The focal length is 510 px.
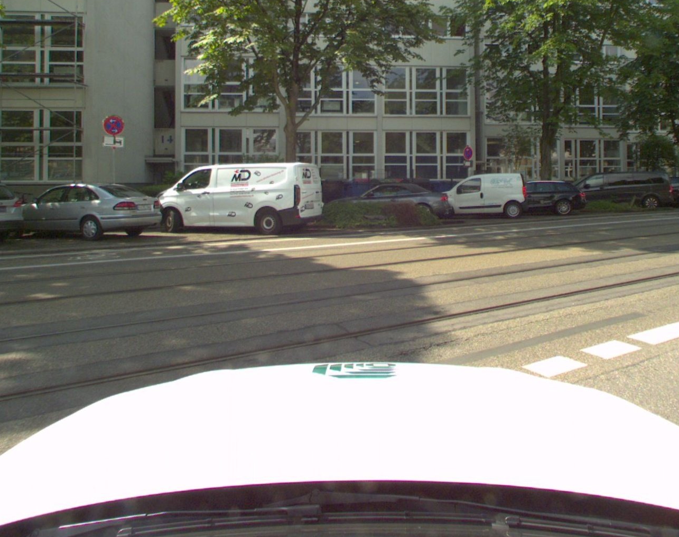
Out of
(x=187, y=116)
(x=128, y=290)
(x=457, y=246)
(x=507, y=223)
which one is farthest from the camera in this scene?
(x=187, y=116)

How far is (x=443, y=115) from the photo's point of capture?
28.6 metres

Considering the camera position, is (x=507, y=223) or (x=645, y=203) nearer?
(x=507, y=223)

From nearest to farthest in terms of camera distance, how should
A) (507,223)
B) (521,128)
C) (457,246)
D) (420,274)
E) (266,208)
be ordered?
(420,274)
(457,246)
(266,208)
(507,223)
(521,128)

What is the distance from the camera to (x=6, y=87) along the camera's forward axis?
1906cm

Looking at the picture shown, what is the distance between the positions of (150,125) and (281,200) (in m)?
16.5

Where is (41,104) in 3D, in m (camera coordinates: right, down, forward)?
(-11.39, -6.15, 18.93)

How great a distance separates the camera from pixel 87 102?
19.3 m

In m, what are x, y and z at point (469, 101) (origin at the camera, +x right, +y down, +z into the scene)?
(7.60, -9.59, 28.65)

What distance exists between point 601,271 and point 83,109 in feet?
62.6

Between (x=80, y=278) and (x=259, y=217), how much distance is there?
6915 millimetres

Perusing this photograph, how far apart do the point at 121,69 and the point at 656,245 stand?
21.7m

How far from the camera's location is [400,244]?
10.7 m

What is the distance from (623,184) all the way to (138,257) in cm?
2270

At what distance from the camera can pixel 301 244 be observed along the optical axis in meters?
11.2

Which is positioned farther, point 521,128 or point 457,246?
point 521,128

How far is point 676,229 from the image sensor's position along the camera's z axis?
13271 mm

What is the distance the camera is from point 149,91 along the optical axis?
1024 inches

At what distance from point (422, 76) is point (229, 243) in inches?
959

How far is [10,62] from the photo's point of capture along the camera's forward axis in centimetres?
1895

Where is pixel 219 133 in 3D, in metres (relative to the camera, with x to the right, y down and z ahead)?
(-6.41, -7.06, 26.59)

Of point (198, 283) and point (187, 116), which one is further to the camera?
point (187, 116)

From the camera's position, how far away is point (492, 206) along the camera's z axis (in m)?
19.0
